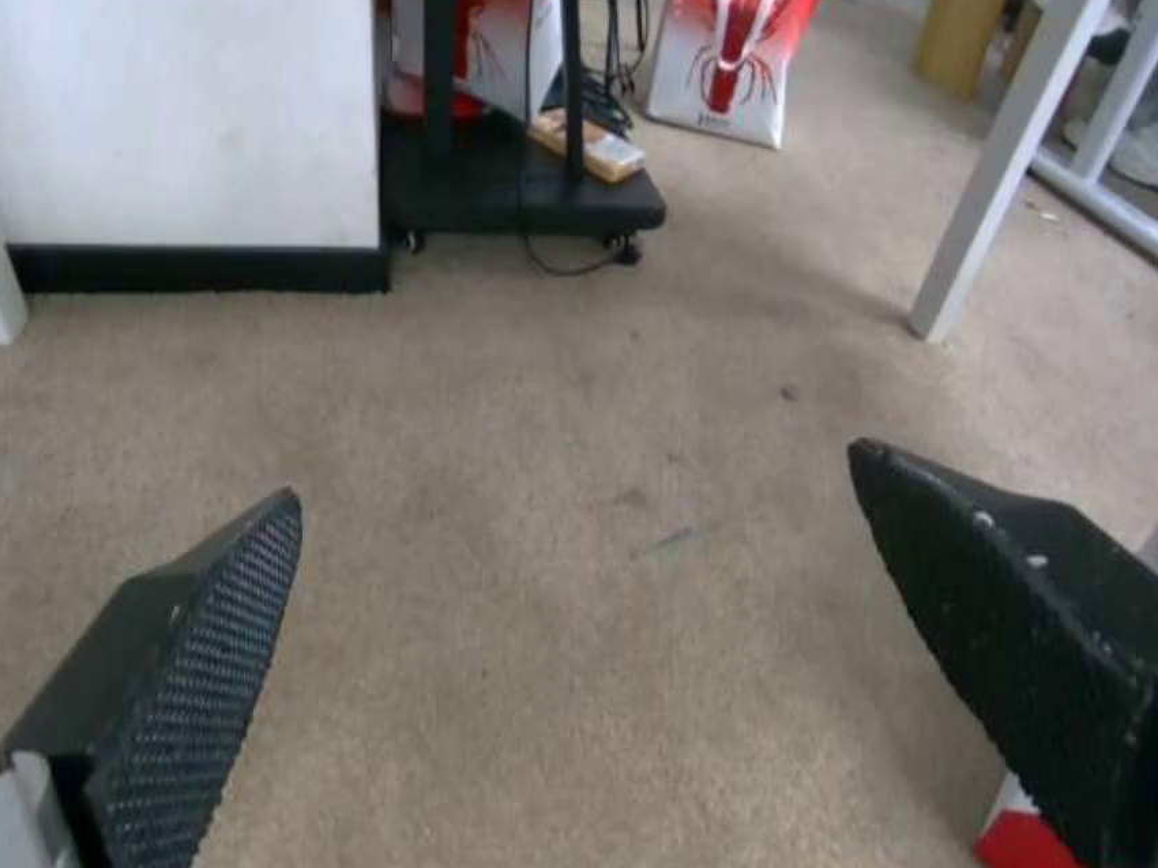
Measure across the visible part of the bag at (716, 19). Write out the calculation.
True size ≈ 26.4 cm
Edges: (665, 7), (799, 39)
Size in the image = √((799 - 665)² + (39 - 7)²) = 138 px
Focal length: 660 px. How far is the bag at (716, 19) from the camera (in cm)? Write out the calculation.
Distance = focal length · true size / size in the image = 660 · 26.4 / 138 = 126.3 cm
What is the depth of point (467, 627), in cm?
57.3
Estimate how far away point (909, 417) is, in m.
0.843
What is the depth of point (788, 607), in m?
0.628
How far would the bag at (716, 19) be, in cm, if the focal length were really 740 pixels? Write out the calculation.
Distance = focal length · true size / size in the image = 740 · 26.4 / 138 = 141.6 cm
